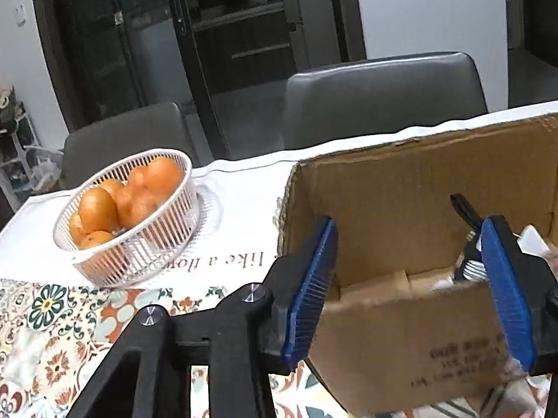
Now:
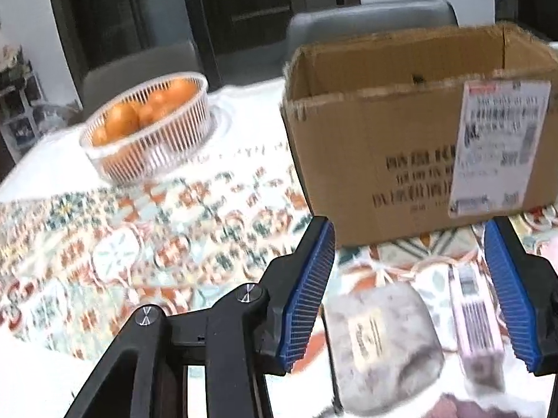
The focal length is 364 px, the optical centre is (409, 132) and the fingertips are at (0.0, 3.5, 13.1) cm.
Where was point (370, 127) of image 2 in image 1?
[411, 319]
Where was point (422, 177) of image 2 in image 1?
[475, 359]
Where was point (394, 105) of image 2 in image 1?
[443, 301]
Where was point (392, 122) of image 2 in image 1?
[441, 313]
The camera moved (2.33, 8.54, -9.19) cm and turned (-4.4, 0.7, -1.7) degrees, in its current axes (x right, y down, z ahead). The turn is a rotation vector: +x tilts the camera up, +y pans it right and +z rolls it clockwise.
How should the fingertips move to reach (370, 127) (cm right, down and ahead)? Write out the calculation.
Match in image 1: (411, 319)
Lens distortion: too large to triangulate
Depth ≈ 25.5 cm
Right of the camera = (x − centre x) × depth ÷ focal length = (370 − 409) × 25.5 ÷ 364 = -2.7 cm
Down from the camera = (y − centre y) × depth ÷ focal length = (127 − 132) × 25.5 ÷ 364 = -0.4 cm
From the fingertips = (right, down, depth) − fingertips = (-2.7, -0.4, 25.5) − (0.0, 3.5, 13.1) = (-2.7, -3.9, 12.4) cm
If I closed now, would that point be between the fingertips? no
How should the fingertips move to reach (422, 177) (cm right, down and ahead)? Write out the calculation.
Match in image 1: (475, 359)
Lens distortion: too large to triangulate
Depth ≈ 28.6 cm
Right of the camera = (x − centre x) × depth ÷ focal length = (422 − 409) × 28.6 ÷ 364 = 1.0 cm
Down from the camera = (y − centre y) × depth ÷ focal length = (177 − 132) × 28.6 ÷ 364 = 3.5 cm
From the fingertips = (right, down, depth) − fingertips = (1.0, 3.5, 28.6) − (0.0, 3.5, 13.1) = (1.0, 0.0, 15.5) cm
If I closed now, would that point be between the fingertips? no
